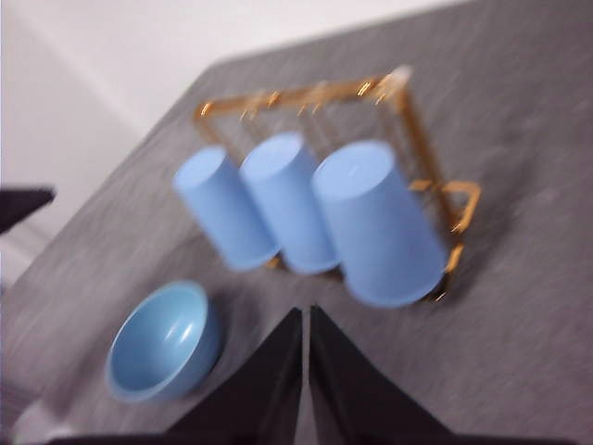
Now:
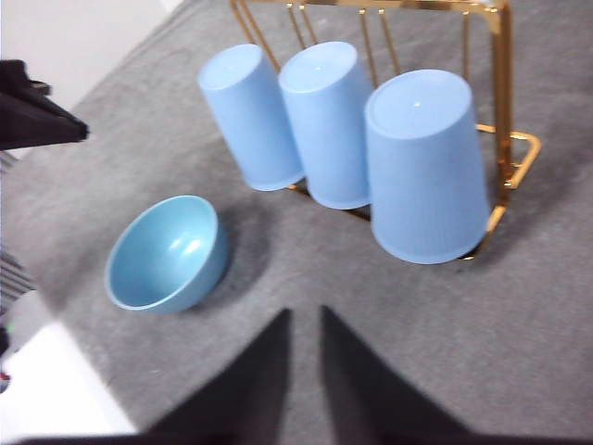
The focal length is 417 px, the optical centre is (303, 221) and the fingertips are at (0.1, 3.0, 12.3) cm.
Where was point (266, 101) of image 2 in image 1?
[234, 191]
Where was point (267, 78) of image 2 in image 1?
[231, 173]
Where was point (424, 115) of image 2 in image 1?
[361, 176]
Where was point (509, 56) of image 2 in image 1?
[416, 125]
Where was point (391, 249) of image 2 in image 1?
[368, 297]
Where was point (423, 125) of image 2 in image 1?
[361, 184]
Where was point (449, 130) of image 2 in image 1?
[382, 184]
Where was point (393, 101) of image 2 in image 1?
[334, 171]
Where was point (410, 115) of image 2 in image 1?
[349, 179]
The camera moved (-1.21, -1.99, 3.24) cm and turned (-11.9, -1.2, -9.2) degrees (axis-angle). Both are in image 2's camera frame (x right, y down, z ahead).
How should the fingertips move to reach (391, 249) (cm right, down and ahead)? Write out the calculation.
In image 1: (368, 297)
Lens distortion: small
Corrected for the turn = (368, 297) rotated by (11.9, 1.2, 9.2) degrees = (370, 220)
Shift in y = 220 - 249 = -29 px
Pixels from centre = 220 - 221 = -1 px
Depth = (focal length * move down - pixels from centre * move ahead) / shift = (417 * (-1.99) - (-1) * 3.24) / (-29) = (-829.83 - (-3.24)) / (-29) = -826.59 / (-29) = 28.5 cm
Right of the camera = (x - centre x) * depth / focal length = (391 - 303) * 28.5 / 417 = 6.0 cm
Down from the camera = (y - centre y) * depth / focal length = (249 - 221) * 28.5 / 417 = 1.9 cm
From the fingertips = (right, down, depth) - fingertips = (6.0, 1.9, 28.5) - (0.1, 3.0, 12.3) = (5.9, -1.1, 16.2) cm
Between the fingers? no
